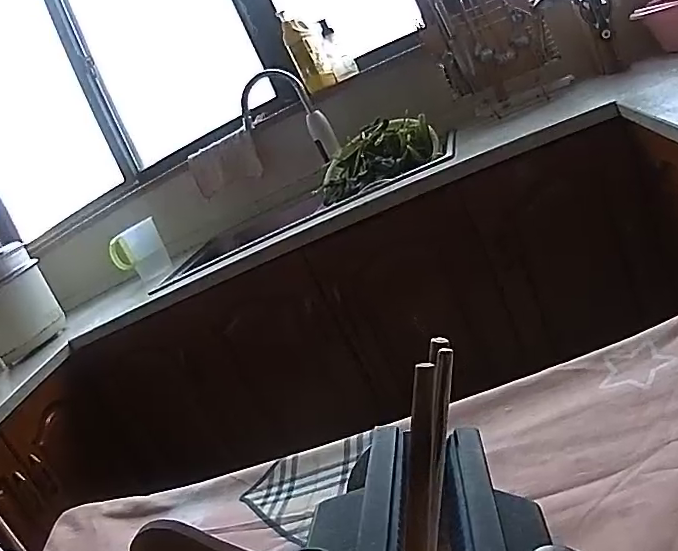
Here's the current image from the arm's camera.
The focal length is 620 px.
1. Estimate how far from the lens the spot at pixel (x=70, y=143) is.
Roughly 2.155 m.
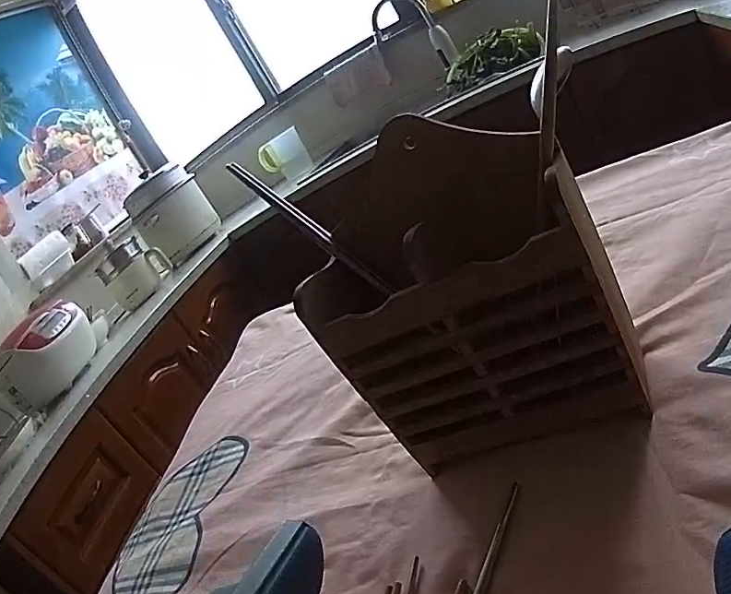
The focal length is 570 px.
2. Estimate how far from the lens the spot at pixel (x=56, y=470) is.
Roughly 1.022 m.
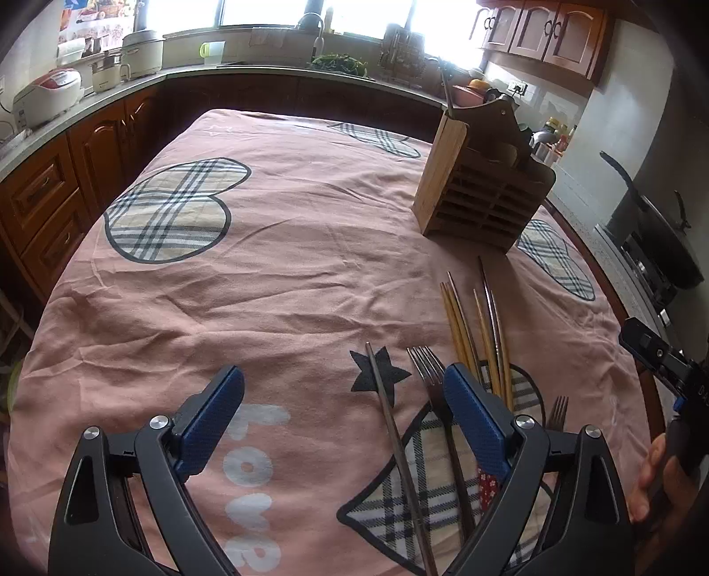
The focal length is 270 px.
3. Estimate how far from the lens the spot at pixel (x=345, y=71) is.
Roughly 1.095 m.
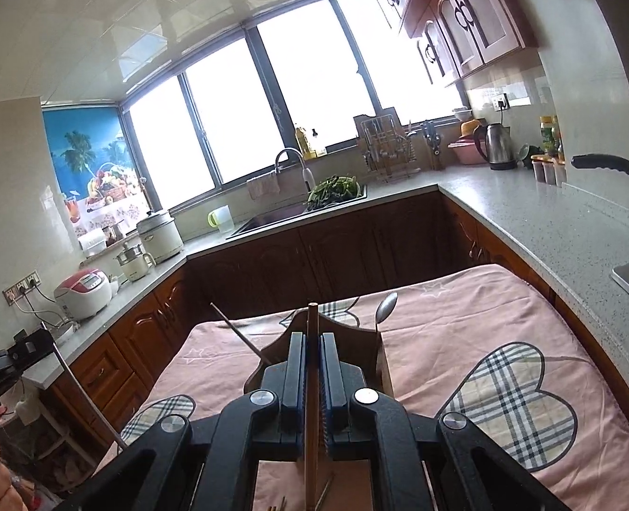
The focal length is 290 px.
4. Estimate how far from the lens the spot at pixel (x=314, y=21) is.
Roughly 1.622 m.
